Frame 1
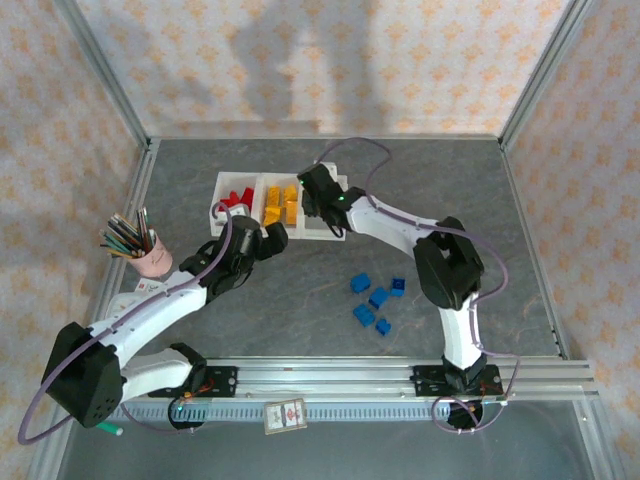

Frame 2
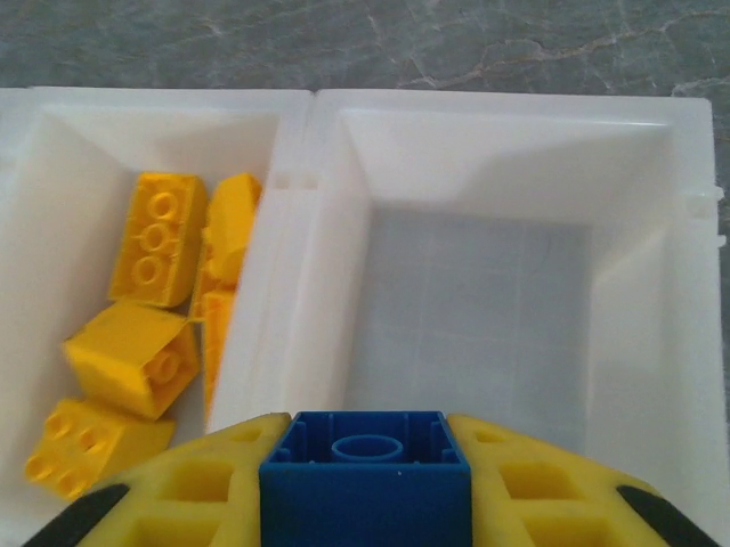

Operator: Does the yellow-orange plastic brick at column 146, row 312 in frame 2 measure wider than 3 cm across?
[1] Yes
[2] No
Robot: [1] Yes
